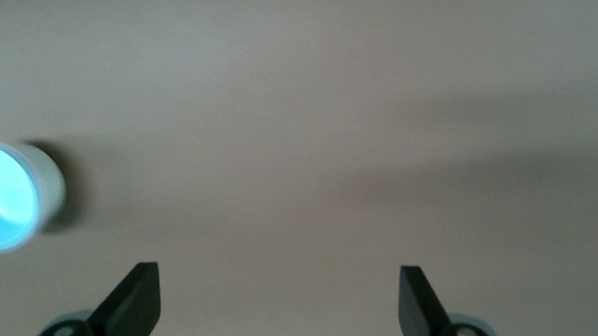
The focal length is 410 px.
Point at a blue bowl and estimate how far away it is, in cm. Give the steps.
Position in the image: (0, 194)
Endpoints: (18, 144), (18, 246)
Apparent span = 246 - 144 = 102 px
Actual span ≈ 11.5 cm
Depth = focal length · actual span / apparent span = 410 · 11.5 / 102 = 46.2 cm
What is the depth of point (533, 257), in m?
0.446
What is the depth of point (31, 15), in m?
0.475
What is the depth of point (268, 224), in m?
0.476
